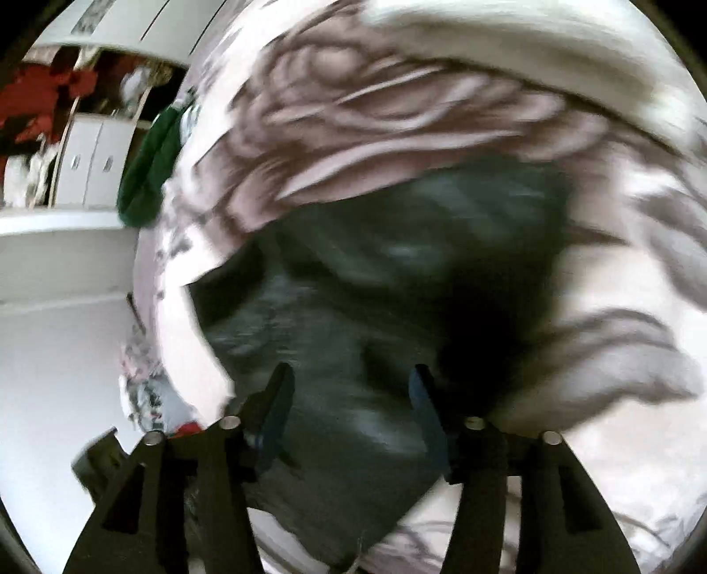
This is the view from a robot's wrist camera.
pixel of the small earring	No small earring in view.
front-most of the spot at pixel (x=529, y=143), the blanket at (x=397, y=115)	spot at pixel (x=529, y=143)
